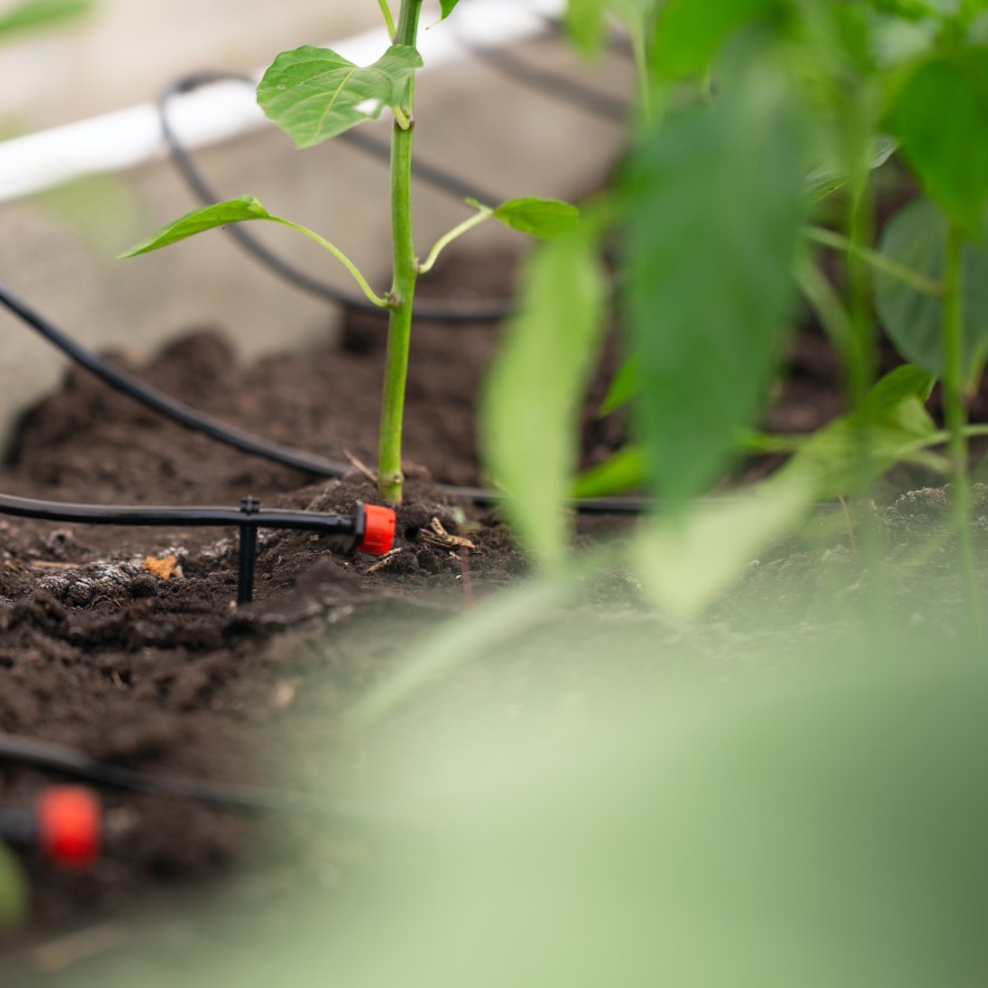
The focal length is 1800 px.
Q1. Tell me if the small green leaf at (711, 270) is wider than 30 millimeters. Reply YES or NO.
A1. YES

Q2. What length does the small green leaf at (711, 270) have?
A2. 121 millimeters

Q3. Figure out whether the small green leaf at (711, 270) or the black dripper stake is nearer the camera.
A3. the small green leaf

